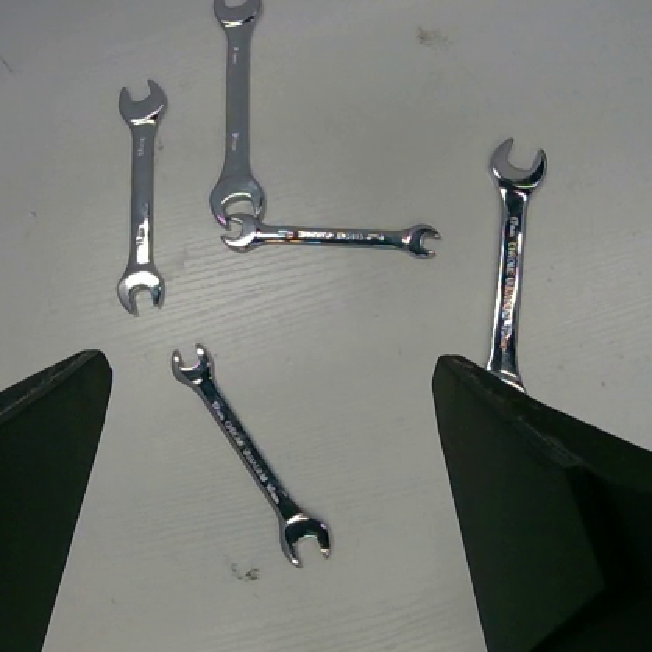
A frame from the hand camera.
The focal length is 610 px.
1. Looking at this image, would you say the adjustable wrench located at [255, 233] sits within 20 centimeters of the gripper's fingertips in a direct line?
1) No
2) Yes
1) No
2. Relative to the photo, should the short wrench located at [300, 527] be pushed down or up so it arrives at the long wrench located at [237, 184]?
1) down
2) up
2) up
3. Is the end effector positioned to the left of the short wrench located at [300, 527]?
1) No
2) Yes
2) Yes
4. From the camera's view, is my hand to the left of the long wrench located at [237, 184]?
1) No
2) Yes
1) No
